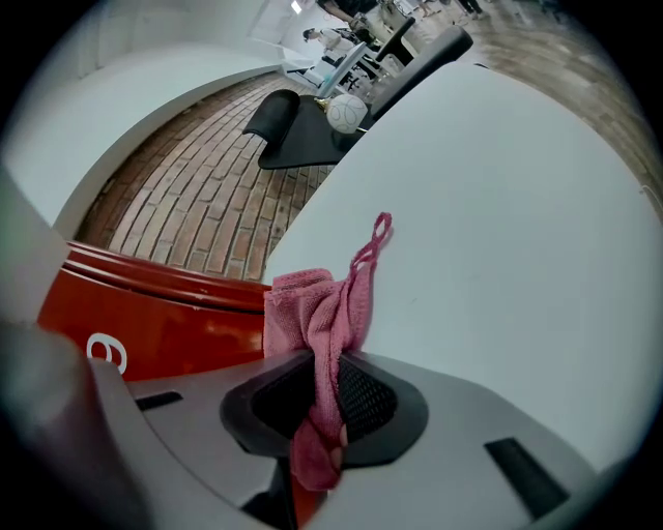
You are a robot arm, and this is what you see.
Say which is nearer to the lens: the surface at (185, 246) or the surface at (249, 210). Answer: surface at (185, 246)
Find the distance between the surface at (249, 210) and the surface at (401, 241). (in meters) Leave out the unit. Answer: 0.581
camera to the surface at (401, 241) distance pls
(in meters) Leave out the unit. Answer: 0.092
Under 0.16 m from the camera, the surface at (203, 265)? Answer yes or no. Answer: no
